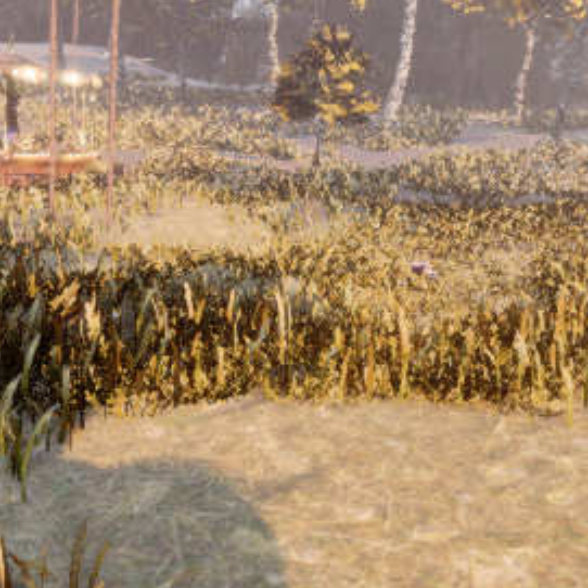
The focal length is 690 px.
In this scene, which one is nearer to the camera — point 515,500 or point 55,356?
point 515,500

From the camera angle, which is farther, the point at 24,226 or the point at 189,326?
the point at 24,226

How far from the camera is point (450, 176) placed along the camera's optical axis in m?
34.2

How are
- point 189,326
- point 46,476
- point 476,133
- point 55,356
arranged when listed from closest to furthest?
point 46,476
point 55,356
point 189,326
point 476,133

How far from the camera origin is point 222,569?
6.83 m

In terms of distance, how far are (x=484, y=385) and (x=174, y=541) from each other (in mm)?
5055

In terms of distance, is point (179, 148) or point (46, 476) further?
point (179, 148)

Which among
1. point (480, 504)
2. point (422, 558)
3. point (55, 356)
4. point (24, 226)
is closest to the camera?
point (422, 558)

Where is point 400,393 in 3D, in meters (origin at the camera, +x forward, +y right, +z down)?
(10.64, 1.67, 1.55)

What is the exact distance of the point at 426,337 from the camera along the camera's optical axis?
12.6 metres

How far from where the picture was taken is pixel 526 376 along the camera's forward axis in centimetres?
1058

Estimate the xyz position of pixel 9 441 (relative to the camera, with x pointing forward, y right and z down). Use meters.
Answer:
(8.98, -3.57, 1.87)

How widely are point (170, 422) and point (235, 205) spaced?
1840 cm

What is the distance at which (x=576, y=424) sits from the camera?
9238 millimetres

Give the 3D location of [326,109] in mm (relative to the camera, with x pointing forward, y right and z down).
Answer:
(37475, 1859, -9942)

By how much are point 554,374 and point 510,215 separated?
40.4 feet

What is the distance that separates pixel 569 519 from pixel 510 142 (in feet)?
150

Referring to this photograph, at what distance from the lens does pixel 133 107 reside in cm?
7405

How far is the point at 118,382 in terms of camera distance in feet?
34.7

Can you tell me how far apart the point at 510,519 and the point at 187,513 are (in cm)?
352

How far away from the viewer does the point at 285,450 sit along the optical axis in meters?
9.12

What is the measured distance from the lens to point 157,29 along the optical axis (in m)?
70.2

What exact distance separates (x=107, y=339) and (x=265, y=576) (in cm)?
681
